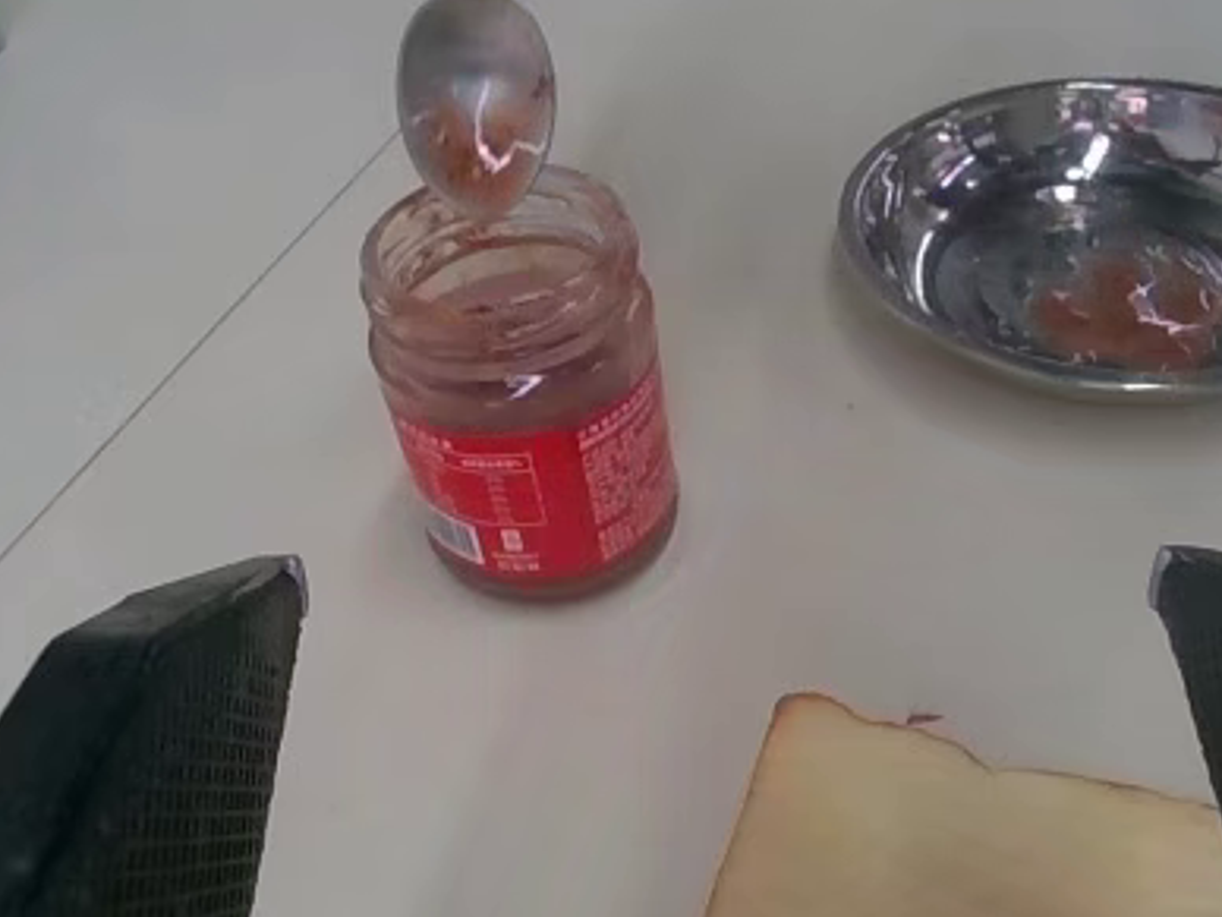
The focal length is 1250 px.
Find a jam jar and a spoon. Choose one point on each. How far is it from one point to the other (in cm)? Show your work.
Jam jar: at (514, 332), depth ≈ 22.6 cm
Spoon: at (473, 51), depth ≈ 20.6 cm
Gap in the image plane ≈ 4.5 cm
Depth gap = 22.6 - 20.6 = 2.0 cm
Straight-line distance = √(gap in the image plane² + depth gap²) = √(4.5² + 2.0²) = 4.9 cm
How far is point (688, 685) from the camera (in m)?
0.249
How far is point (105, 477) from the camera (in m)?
0.320
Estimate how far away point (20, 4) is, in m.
0.592
